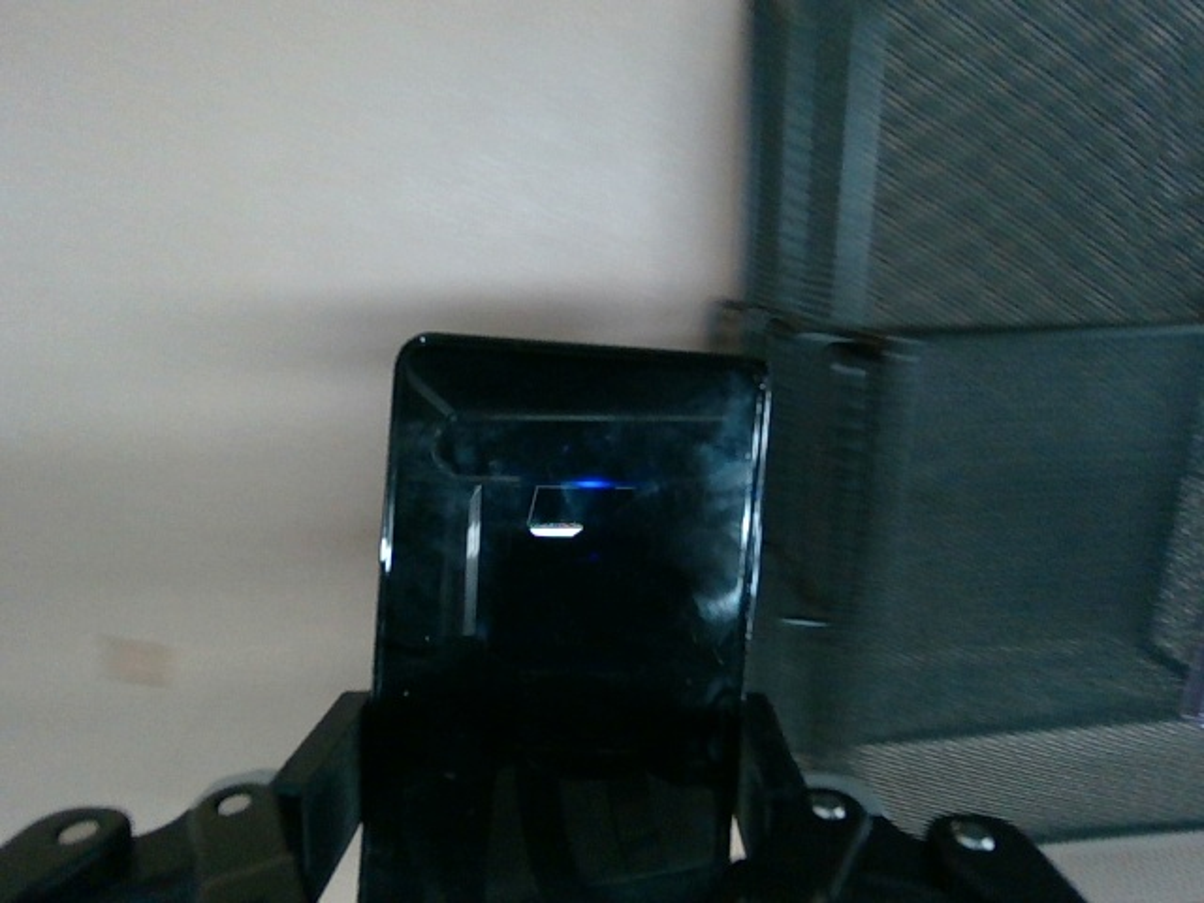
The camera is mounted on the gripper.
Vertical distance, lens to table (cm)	32.8
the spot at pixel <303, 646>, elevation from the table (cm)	0.0
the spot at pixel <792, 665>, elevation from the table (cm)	11.5
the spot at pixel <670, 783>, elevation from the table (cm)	20.9
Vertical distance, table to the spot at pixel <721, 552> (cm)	19.8
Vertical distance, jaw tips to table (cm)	18.5
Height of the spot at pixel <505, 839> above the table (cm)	20.8
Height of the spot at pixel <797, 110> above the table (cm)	8.6
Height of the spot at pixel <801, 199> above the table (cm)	9.1
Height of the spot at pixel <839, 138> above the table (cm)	10.8
